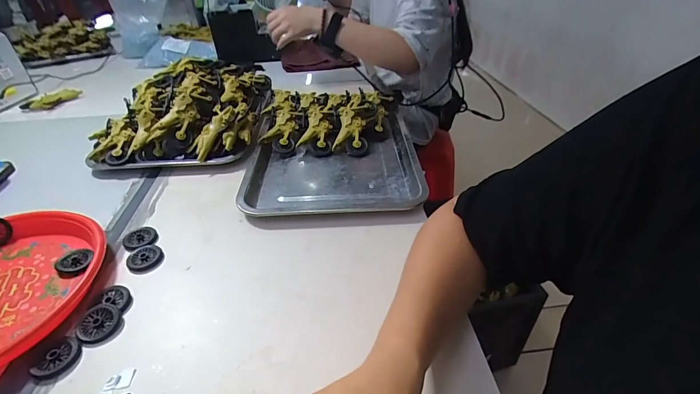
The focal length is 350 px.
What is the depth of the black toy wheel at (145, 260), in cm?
41.4
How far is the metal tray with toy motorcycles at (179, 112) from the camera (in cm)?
67.8
